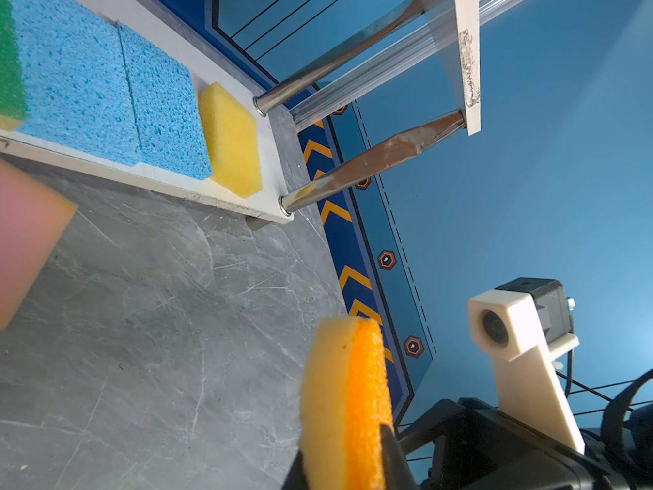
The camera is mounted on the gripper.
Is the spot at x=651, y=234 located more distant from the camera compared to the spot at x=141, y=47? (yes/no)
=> yes
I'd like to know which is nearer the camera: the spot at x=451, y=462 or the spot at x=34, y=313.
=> the spot at x=451, y=462
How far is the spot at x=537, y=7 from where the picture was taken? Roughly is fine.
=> 26 in
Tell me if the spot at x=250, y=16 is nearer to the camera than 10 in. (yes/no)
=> no
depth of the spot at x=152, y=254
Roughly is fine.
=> 14 in
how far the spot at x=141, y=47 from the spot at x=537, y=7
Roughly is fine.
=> 30 in
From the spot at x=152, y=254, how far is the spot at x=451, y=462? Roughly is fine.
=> 13 in
